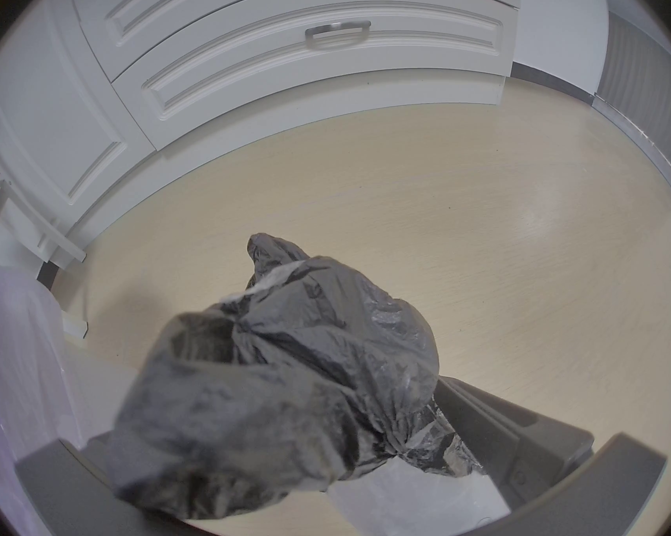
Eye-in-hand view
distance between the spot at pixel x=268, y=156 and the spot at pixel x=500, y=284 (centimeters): 37.3
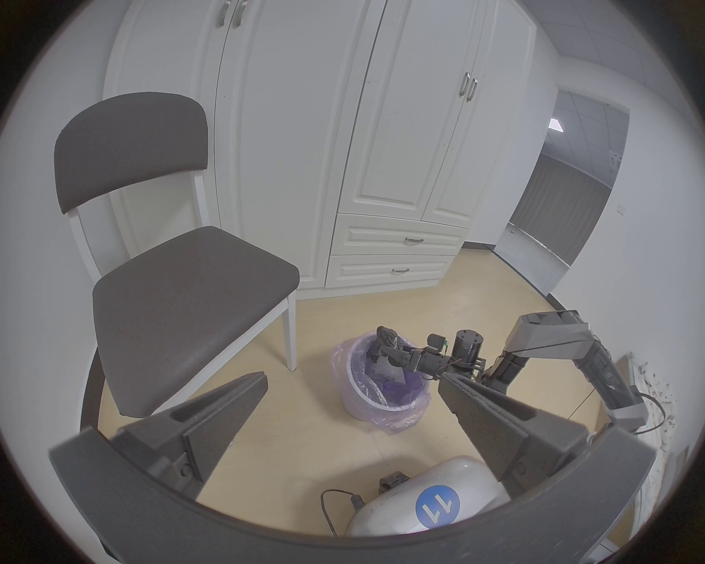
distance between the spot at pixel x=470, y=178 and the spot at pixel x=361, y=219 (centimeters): 58.1
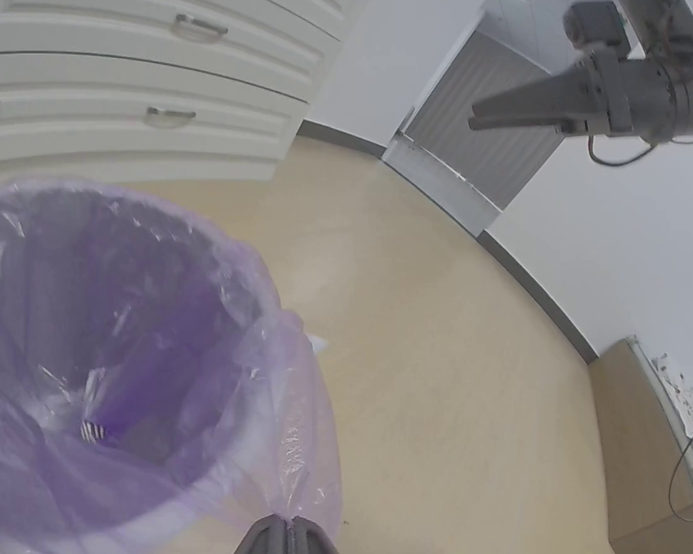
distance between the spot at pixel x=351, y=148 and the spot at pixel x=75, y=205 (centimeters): 224.5
